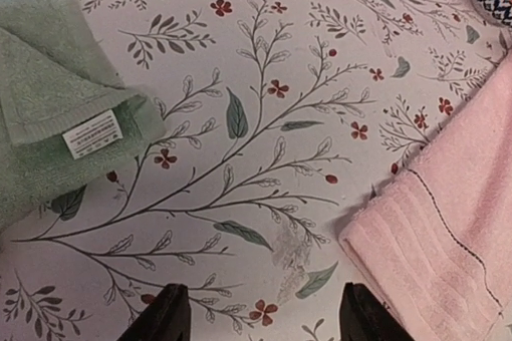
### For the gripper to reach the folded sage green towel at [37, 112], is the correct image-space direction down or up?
up

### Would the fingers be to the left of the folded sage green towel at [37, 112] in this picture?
no

